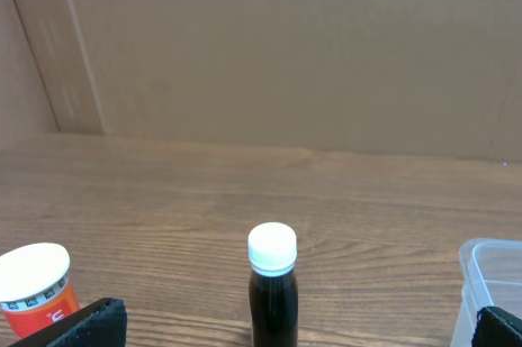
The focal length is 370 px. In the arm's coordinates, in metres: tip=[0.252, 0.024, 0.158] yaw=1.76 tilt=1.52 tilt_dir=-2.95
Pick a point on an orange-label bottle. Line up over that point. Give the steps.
Orange-label bottle: at (34, 306)
Where the gripper would land: below the image
Error right in the image ≈ -0.123 m
Error up in the image ≈ 0.057 m
Image right, in the arm's axes = (cos(yaw), sin(yaw)) = (cos(1.76), sin(1.76)) = (-0.188, 0.982)
Image up, in the arm's axes = (-sin(yaw), cos(yaw)) = (-0.982, -0.188)
Move = error right × image right + error up × image up = -0.123 × (-0.188, 0.982) + 0.057 × (-0.982, -0.188) = (-0.033, -0.132) m
New position = tip + move = (0.252, 0.024) + (-0.033, -0.132) = (0.219, -0.108) m
Length of the move = √((-0.033)² + (-0.132)²) = 0.136 m
Lined up to begin with (within 0.02 m)? 0.136 ≥ 0.02, so no
